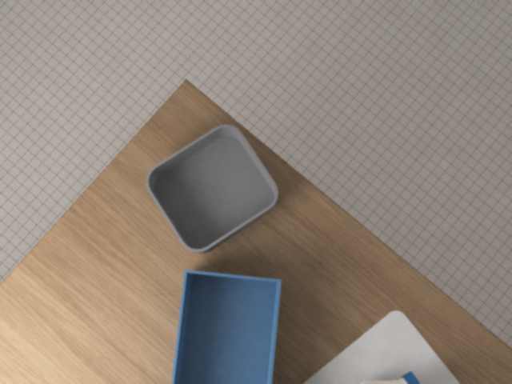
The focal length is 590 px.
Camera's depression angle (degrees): 81
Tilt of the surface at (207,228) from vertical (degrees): 90
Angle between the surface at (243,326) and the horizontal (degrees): 0
